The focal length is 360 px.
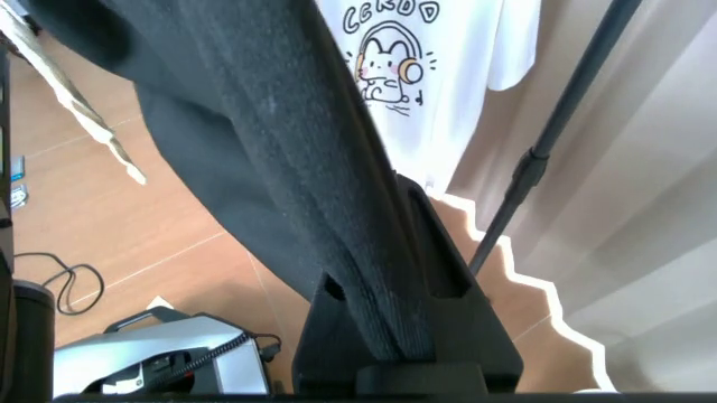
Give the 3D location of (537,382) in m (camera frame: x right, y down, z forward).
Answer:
(0.542, 0.539, 1.087)

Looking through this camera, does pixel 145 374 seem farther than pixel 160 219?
No

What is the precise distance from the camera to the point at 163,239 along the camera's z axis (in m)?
1.275

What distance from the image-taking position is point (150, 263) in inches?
48.07

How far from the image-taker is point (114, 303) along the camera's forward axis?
114.2cm

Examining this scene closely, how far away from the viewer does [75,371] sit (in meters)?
0.823

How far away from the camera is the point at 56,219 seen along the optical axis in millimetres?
1321

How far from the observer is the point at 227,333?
0.881 metres

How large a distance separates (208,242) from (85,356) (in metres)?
0.498

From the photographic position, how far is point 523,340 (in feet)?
3.761

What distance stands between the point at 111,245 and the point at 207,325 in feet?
2.070

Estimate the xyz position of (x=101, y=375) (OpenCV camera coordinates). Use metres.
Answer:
(-0.590, 0.396, 0.824)

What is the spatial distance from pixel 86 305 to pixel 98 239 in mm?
246

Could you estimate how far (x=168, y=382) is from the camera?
82.6 centimetres

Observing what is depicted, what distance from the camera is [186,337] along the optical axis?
2.885 ft

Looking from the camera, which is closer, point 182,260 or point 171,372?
point 171,372

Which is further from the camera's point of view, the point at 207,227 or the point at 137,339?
the point at 207,227

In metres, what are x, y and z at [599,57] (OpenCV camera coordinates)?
(0.236, -0.143, 0.349)

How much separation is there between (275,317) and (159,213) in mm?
608

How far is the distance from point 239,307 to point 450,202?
841 mm

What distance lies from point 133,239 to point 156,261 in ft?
0.453
